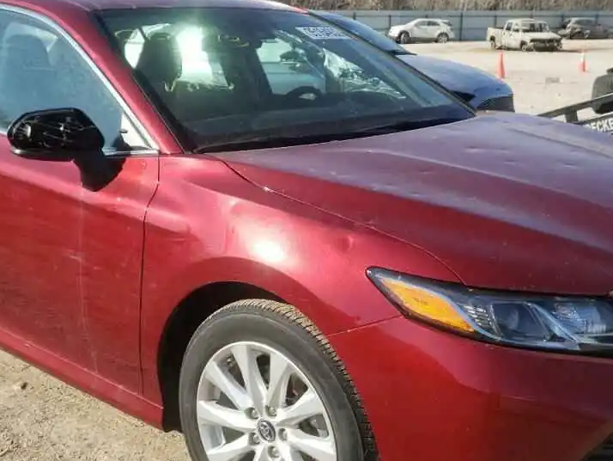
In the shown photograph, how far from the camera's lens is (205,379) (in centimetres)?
278

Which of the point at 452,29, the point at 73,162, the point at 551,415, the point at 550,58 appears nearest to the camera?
the point at 551,415

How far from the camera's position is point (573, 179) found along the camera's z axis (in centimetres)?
283

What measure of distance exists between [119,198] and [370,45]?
1.67 meters

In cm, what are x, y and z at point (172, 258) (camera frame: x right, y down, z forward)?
(-40, 8, 280)

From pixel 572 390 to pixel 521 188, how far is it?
2.39ft

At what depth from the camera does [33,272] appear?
10.9 ft

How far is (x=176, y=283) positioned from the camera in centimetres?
279

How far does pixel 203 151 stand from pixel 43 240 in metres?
0.71

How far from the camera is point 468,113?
12.3ft

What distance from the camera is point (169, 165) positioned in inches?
114

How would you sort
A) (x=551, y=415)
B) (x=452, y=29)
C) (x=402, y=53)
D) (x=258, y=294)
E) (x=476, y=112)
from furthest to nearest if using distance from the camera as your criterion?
(x=452, y=29), (x=402, y=53), (x=476, y=112), (x=258, y=294), (x=551, y=415)

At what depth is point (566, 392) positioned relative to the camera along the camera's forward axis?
84.9 inches

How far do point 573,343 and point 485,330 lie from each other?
0.20 m

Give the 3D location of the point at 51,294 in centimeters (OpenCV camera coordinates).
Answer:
(-89, 22, 326)

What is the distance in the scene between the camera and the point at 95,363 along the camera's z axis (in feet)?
10.4

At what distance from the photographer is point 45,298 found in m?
3.29

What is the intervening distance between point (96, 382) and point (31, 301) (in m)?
0.42

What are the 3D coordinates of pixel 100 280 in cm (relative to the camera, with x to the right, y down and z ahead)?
(-68, 16, 305)

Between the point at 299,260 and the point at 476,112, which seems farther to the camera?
the point at 476,112

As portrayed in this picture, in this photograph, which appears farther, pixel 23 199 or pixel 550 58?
pixel 550 58

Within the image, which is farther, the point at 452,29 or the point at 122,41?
the point at 452,29

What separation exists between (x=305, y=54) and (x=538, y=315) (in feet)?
6.19
